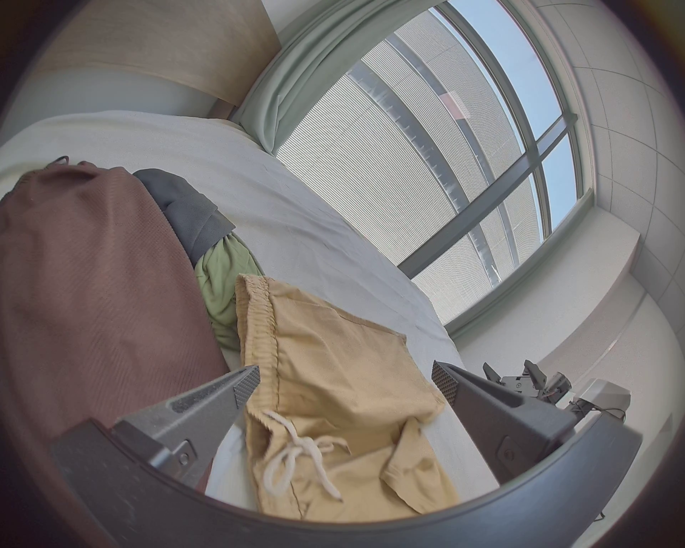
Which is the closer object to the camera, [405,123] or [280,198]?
[280,198]

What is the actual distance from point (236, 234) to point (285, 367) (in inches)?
7.99

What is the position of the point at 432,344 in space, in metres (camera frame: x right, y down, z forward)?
(0.395, 0.307, 0.729)

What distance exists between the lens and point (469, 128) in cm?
92.1

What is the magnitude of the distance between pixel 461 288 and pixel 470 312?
340 millimetres

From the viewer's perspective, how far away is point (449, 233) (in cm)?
133.2

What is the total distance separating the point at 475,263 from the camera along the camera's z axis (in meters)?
1.50

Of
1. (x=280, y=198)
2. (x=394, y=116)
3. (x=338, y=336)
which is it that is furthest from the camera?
(x=394, y=116)

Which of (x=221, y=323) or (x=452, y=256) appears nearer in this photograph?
(x=221, y=323)

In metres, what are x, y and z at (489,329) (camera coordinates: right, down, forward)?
(1.592, 0.600, 1.632)

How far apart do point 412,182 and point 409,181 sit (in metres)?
0.03

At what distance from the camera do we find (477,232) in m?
1.32

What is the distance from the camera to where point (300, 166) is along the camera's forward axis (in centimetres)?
98.1

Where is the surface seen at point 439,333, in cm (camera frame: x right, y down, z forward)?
(56.2, 34.5, 97.4)

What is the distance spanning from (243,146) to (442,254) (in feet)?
4.86

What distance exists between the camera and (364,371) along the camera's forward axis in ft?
0.84

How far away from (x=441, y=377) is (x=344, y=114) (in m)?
1.21

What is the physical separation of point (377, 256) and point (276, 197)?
2.275 ft

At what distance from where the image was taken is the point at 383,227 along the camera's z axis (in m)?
1.32

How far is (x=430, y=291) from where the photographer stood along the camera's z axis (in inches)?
63.64

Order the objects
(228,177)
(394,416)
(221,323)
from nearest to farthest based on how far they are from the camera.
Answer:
(221,323) → (394,416) → (228,177)

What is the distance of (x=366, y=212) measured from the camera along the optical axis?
1.23m
